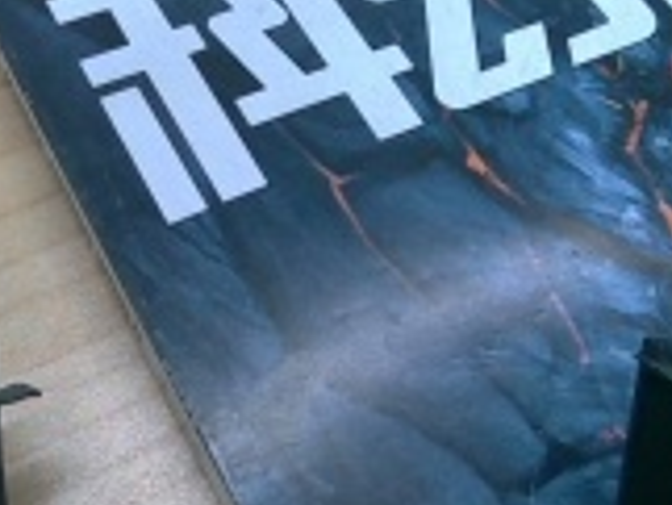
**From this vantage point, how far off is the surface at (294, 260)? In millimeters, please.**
Maybe 118 millimeters.

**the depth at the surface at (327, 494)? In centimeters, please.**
Roughly 10.4 centimeters.

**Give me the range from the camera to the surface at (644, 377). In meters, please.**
The depth is 0.090 meters.

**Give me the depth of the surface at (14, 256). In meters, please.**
Around 0.117 meters.

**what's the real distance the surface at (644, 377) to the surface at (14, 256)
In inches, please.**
approx 3.1 inches

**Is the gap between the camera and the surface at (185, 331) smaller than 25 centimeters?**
yes

